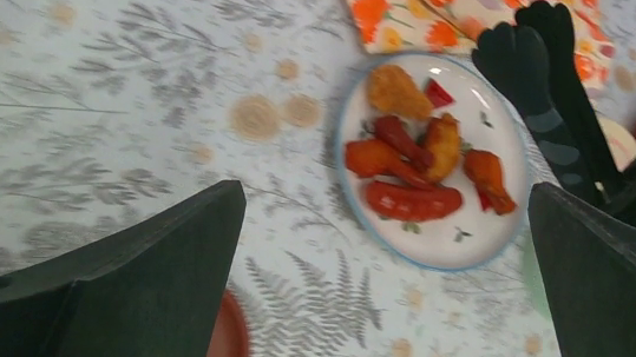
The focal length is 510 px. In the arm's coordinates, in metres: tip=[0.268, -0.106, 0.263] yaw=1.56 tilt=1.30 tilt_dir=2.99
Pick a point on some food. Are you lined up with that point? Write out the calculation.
Food: pixel (407, 204)
Spot straight below the gripper: (222, 276)
Gap right in the picture ~ 0.132 m
Gap up in the picture ~ 0.060 m
Picture right, in the arm's axes = (cos(yaw), sin(yaw)) = (cos(1.56), sin(1.56)) = (0.011, 1.000)
Picture up, in the arm's axes = (-sin(yaw), cos(yaw)) = (-1.000, 0.011)
Move = gap right * picture right + gap up * picture up = 0.132 * (0.011, 1.000) + 0.060 * (-1.000, 0.011) = (-0.059, 0.133) m
Goal = tip + move = (0.268, -0.106) + (-0.059, 0.133) = (0.209, 0.027) m
Distance to move = sqrt((-0.059)**2 + 0.133**2) = 0.145 m
Lined up (within 0.02 m)? 0.145 >= 0.02, so no
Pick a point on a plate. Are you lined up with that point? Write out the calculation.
Plate: pixel (452, 244)
Spot straight below the gripper: (222, 276)
Gap right in the picture ~ 0.192 m
Gap up in the picture ~ 0.037 m
Picture right, in the arm's axes = (cos(yaw), sin(yaw)) = (cos(1.56), sin(1.56)) = (0.011, 1.000)
Picture up, in the arm's axes = (-sin(yaw), cos(yaw)) = (-1.000, 0.011)
Move = gap right * picture right + gap up * picture up = 0.192 * (0.011, 1.000) + 0.037 * (-1.000, 0.011) = (-0.035, 0.192) m
Goal = tip + move = (0.268, -0.106) + (-0.035, 0.192) = (0.233, 0.086) m
Distance to move = sqrt((-0.035)**2 + 0.192**2) = 0.195 m
Lined up (within 0.02 m)? 0.195 >= 0.02, so no
